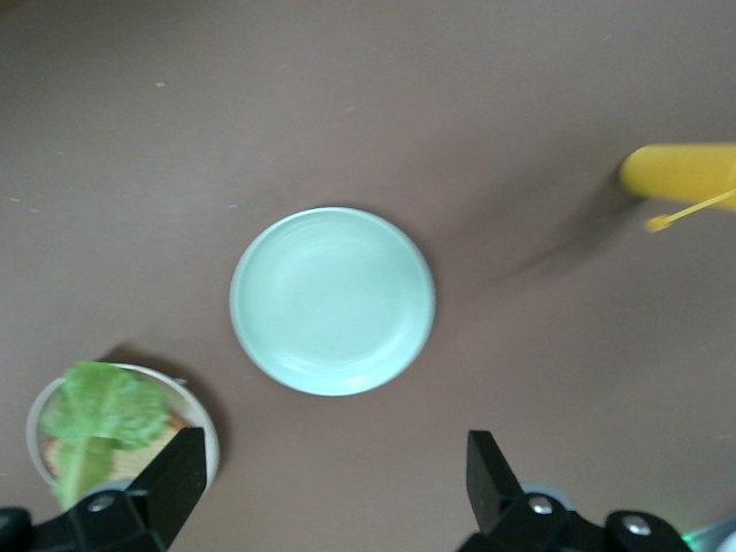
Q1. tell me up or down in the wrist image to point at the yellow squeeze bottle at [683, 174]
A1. Nudge it up.

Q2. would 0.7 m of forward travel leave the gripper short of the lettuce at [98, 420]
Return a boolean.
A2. false

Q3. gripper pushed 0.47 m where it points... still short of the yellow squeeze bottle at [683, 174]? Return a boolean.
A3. false

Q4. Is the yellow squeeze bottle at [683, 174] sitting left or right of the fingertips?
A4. I'd say right.

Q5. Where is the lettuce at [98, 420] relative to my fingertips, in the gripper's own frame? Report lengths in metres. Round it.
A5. You'd move 0.27 m left, 0.12 m down and 0.28 m forward.

